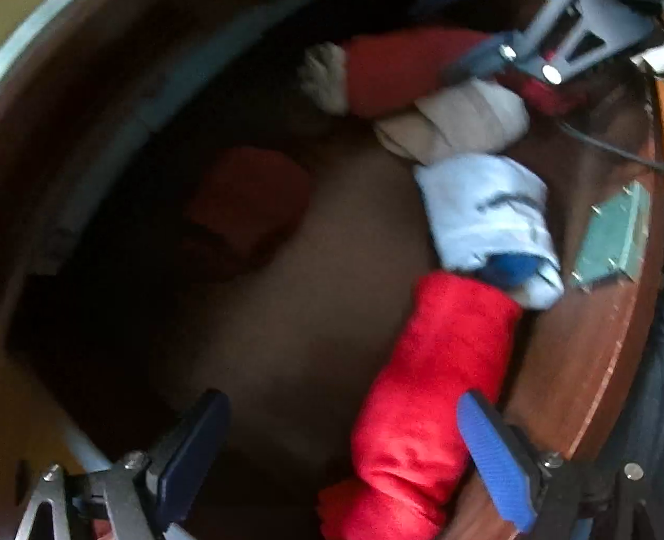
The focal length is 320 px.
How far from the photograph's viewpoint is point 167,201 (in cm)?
21.2

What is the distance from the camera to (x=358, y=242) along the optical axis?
0.205 metres

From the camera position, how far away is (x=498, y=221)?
6.14 inches

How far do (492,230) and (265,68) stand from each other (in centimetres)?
22.0

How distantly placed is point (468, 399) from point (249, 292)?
143 millimetres

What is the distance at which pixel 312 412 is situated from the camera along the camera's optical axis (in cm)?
18.3

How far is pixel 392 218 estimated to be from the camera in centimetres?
20.8

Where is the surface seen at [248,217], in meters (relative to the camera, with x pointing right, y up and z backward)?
(-0.051, 0.033, -0.192)

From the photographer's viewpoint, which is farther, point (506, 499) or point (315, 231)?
point (315, 231)

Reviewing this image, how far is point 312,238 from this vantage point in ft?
0.676

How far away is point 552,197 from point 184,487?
0.857ft

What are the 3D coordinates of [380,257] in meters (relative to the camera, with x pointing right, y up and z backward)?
(0.030, 0.008, -0.203)

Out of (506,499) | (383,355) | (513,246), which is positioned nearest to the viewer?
(506,499)

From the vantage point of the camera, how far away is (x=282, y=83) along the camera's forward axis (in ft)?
0.756

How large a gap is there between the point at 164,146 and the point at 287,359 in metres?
0.190

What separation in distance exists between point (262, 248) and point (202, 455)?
0.451 feet

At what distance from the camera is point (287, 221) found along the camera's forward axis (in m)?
0.200

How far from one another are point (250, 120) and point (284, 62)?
6.7 centimetres

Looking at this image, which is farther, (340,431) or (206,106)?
(206,106)

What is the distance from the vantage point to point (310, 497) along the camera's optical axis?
0.169m

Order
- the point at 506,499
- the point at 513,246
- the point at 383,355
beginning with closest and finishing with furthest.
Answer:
the point at 506,499
the point at 513,246
the point at 383,355

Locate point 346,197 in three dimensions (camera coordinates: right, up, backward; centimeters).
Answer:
(0.9, 4.8, -21.2)

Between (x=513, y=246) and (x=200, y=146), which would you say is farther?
(x=200, y=146)
